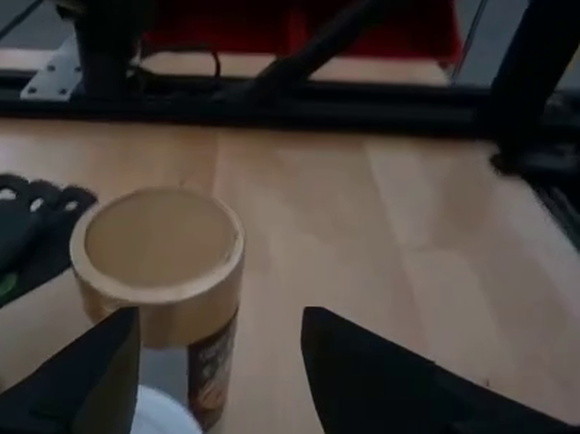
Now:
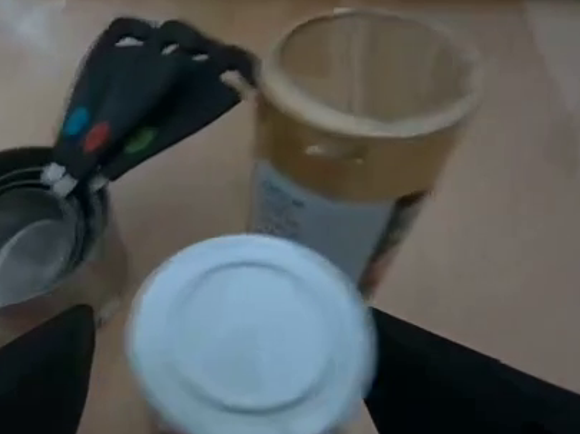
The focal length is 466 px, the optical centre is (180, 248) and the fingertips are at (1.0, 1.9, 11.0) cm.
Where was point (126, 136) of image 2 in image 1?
out of view
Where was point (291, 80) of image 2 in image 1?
[90, 260]
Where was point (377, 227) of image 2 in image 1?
[183, 368]
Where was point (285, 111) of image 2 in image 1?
[89, 284]
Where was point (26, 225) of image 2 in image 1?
out of view
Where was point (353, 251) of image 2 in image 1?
[179, 388]
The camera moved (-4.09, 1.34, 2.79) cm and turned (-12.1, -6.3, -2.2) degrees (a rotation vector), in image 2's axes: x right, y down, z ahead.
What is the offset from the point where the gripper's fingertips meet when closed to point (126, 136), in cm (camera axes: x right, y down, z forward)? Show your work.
In image 1: out of view, so can't triangulate
Depth by eye ≈ 19.5 cm
Right of the camera = (x - centre x) * depth / focal length = (126 - 180) * 19.5 / 466 = -2.3 cm
Down from the camera = (y - centre y) * depth / focal length = (136 - 248) * 19.5 / 466 = -4.7 cm
Offset = (right, down, depth) - fingertips = (-2.3, -4.7, 19.5) - (1.0, 1.9, 11.0) = (-3.3, -6.6, 8.5) cm
Between the fingers? no
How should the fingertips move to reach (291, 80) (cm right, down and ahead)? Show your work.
In image 1: (90, 260)
Lens distortion: small
Without the rotation = (90, 260) rotated by (12.1, 6.3, 2.2) degrees = (143, 159)
Disparity in x = 143 - 291 = -148 px
Pixels from centre = 143 - 180 = -37 px
Depth = (focal length * move right - pixels from centre * move ahead) / disparity = (466 * (-4.09) - (-37) * 2.79) / (-148) = (-1905.94 - (-103.23)) / (-148) = -1802.71 / (-148) = 12.2 cm
Right of the camera = (x - centre x) * depth / focal length = (291 - 180) * 12.2 / 466 = 2.9 cm
Down from the camera = (y - centre y) * depth / focal length = (80 - 248) * 12.2 / 466 = -4.4 cm
Offset = (right, down, depth) - fingertips = (2.9, -4.4, 12.2) - (1.0, 1.9, 11.0) = (1.9, -6.3, 1.2) cm
Between the fingers? no
